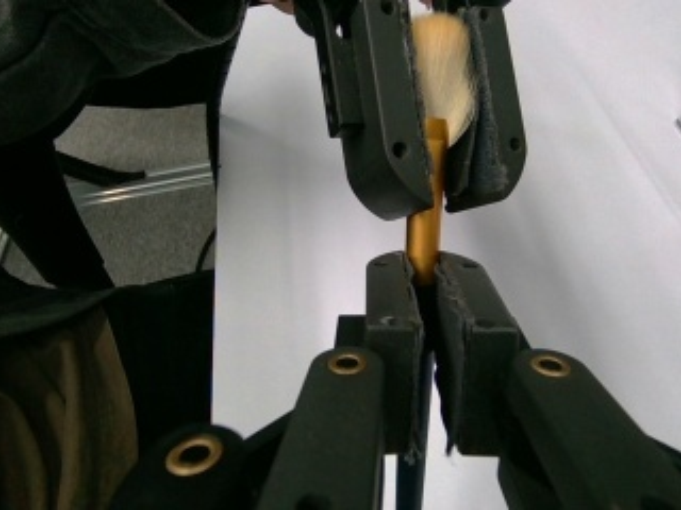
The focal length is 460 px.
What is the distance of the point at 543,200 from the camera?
0.867ft

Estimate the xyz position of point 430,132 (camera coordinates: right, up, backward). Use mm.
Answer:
(18, 25, -92)

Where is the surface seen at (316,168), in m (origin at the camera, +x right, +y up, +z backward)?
(-0.015, 0.057, -0.306)

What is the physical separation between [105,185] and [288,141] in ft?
3.545

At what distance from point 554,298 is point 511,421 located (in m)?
0.183

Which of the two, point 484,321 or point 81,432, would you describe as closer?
point 484,321

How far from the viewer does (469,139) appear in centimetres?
9.6

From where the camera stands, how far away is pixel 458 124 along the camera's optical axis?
9.4 cm

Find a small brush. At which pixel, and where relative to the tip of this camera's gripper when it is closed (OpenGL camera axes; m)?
[437, 154], offset (0.002, 0.027, 0.019)

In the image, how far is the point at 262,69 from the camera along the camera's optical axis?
1.229ft

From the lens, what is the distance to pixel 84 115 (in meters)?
1.451

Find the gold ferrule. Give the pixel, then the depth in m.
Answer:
(424, 234), 0.088 m

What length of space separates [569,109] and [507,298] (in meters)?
0.159

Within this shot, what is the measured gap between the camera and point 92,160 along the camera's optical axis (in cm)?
132.1

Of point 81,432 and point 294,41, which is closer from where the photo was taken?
point 81,432

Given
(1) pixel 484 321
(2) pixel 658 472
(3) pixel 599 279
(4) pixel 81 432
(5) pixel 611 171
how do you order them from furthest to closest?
(4) pixel 81 432
(5) pixel 611 171
(3) pixel 599 279
(1) pixel 484 321
(2) pixel 658 472

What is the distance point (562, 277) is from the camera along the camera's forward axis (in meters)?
0.235

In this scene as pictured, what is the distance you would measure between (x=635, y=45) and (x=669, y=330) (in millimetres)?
241

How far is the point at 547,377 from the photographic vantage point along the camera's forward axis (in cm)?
6.2
